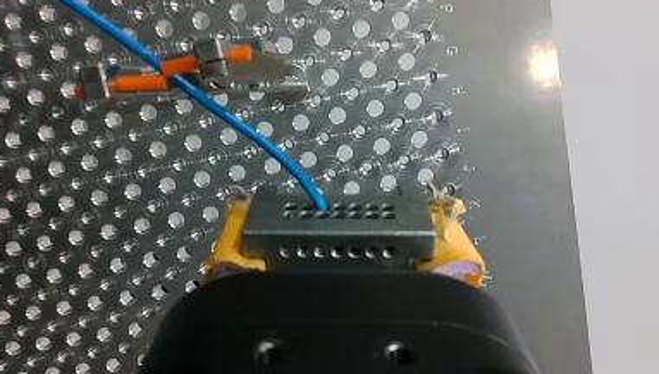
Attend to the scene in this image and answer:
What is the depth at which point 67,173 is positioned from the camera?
301 millimetres

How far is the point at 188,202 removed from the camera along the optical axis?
0.987ft

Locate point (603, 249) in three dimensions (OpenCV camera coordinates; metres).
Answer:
(0.167, 0.038, 0.313)

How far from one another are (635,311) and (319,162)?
0.714ft

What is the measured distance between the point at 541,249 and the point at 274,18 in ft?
0.673

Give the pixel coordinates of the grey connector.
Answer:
[336, 224]

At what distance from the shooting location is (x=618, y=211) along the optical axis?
30.9cm

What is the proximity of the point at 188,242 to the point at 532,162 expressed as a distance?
0.205m

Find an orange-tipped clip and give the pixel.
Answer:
(184, 69)

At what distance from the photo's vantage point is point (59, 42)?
0.286 m

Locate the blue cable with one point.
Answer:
(238, 121)

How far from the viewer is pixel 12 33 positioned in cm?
28.7

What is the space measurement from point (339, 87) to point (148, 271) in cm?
15.6

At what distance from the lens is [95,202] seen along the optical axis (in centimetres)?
30.4

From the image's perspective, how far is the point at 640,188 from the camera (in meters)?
0.307

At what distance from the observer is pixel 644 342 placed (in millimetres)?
322

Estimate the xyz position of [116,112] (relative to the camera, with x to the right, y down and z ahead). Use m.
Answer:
(-0.119, -0.041, 0.293)
